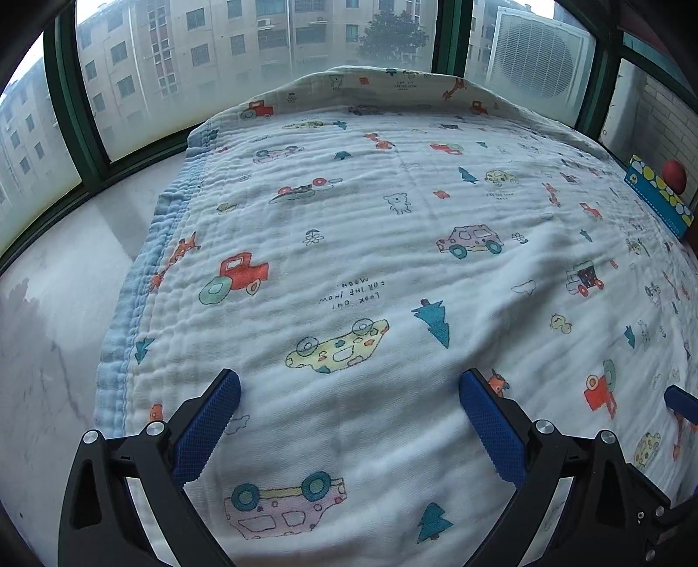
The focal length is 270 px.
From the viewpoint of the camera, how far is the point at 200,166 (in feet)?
0.766

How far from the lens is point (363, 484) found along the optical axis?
8.6 cm

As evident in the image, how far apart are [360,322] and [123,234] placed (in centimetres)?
24.0

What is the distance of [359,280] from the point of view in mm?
145

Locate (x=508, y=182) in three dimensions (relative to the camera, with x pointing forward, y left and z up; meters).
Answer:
(0.220, -0.163, 0.115)

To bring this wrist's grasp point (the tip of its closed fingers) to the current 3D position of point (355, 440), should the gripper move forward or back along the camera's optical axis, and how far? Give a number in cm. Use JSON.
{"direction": "back", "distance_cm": 3.4}

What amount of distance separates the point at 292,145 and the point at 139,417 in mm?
274

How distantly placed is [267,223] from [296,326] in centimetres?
8.4

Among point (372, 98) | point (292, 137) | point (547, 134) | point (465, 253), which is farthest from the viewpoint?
point (547, 134)

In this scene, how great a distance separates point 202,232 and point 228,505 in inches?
6.77

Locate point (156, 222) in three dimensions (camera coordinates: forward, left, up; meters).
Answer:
(0.179, 0.163, 0.063)

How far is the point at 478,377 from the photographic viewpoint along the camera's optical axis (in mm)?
97

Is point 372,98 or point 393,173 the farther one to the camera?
point 372,98

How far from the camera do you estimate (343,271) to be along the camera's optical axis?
14.9 centimetres

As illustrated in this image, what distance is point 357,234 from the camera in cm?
16.6

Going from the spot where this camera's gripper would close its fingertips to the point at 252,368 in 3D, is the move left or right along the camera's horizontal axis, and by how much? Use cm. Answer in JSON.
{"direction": "left", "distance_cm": 4.4}

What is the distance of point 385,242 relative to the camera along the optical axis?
162mm

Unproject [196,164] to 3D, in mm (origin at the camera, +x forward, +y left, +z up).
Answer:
(239, 169, 147)

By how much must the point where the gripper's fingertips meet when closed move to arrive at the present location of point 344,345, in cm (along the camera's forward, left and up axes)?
(-0.9, 0.2, 1.2)

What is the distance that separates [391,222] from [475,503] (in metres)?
0.168

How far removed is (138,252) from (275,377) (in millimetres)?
167

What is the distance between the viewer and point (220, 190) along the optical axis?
0.201m

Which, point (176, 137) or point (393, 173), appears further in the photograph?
point (176, 137)

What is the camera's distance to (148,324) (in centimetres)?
12.7

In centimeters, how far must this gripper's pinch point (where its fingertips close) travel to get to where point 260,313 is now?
5.2

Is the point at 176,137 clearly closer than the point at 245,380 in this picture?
No

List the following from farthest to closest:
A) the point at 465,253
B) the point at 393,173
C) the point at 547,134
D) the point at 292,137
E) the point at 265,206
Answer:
1. the point at 547,134
2. the point at 292,137
3. the point at 393,173
4. the point at 265,206
5. the point at 465,253
